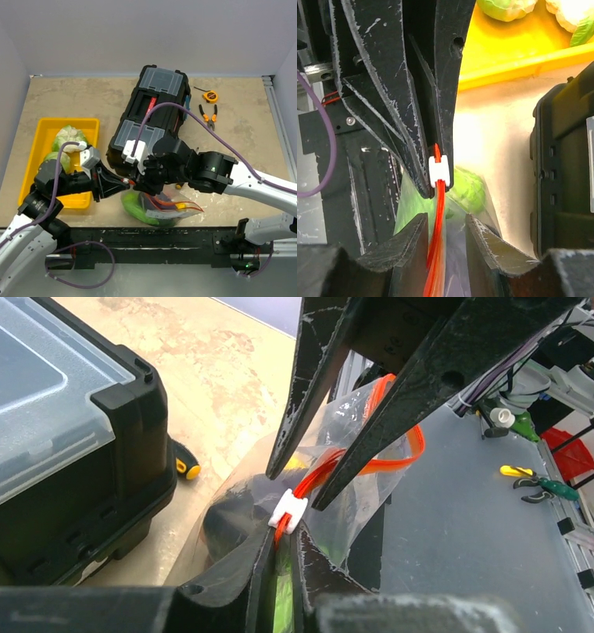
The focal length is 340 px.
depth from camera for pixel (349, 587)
7.5 cm
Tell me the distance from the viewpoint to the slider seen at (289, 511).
13.3 cm
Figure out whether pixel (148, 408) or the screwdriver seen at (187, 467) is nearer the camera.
pixel (148, 408)
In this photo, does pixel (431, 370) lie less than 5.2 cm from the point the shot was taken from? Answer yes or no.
no
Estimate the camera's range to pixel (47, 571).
20.2 cm
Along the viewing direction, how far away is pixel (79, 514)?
21.1 cm
